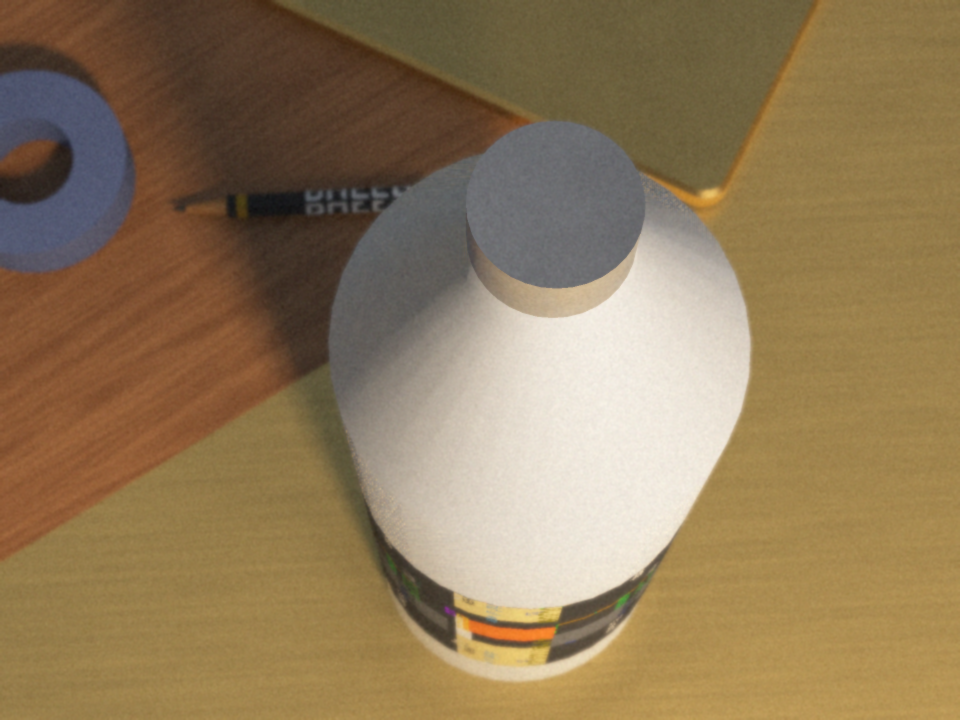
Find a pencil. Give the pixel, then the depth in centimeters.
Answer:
[297,202], 62.7 centimeters

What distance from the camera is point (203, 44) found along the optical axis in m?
0.65

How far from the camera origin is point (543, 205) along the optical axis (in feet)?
0.99

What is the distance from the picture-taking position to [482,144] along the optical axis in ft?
2.11

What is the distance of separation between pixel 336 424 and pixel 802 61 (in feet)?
0.70

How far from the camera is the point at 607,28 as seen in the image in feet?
2.11

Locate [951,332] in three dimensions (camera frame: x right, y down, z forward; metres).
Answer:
(0.162, -0.009, 0.623)

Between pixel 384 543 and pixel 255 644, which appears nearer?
pixel 384 543

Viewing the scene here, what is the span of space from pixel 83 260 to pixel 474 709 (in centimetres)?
20.5

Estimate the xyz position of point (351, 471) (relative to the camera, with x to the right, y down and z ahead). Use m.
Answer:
(-0.043, 0.037, 0.609)

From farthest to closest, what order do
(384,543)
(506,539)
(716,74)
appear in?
(716,74), (384,543), (506,539)

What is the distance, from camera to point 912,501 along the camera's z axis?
23.87 inches

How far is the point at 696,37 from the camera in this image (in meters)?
0.64

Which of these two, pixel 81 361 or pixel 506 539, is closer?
pixel 506 539

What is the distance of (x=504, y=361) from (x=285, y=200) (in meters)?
0.31

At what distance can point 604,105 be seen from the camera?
24.95 inches

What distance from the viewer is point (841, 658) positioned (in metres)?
0.59

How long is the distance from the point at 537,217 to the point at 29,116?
366 millimetres
